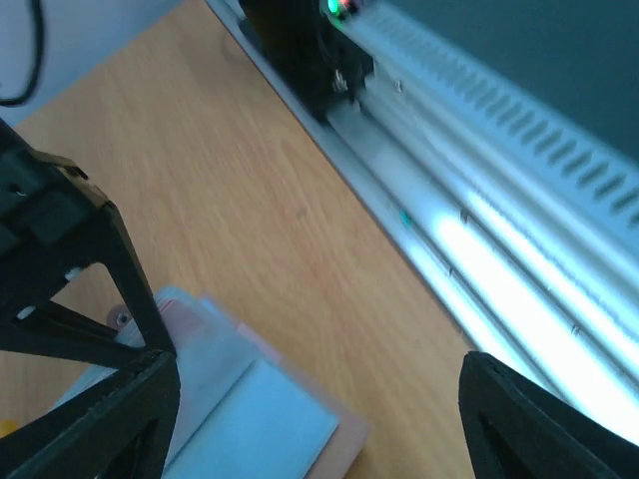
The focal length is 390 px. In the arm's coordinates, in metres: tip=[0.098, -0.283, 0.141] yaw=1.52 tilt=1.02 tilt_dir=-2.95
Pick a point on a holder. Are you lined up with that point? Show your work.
Holder: pixel (251, 420)
Where the gripper would land if it went straight down: (412, 421)
Gap right in the picture ≈ -0.070 m
Gap up in the picture ≈ -0.003 m
Picture right, in the arm's axes = (cos(yaw), sin(yaw)) = (cos(1.52), sin(1.52)) = (0.051, 0.999)
Picture up, in the arm's axes = (-sin(yaw), cos(yaw)) = (-0.999, 0.051)
Move = gap right · picture right + gap up · picture up = -0.070 · (0.051, 0.999) + (-0.003) · (-0.999, 0.051) = (-0.001, -0.070) m
Target = tip + move = (0.098, -0.283) + (-0.001, -0.070) = (0.097, -0.353) m
Distance to move = √((-0.001)² + (-0.070)²) = 0.070 m
Lined up (within 0.02 m)? 0.070 ≥ 0.02, so no
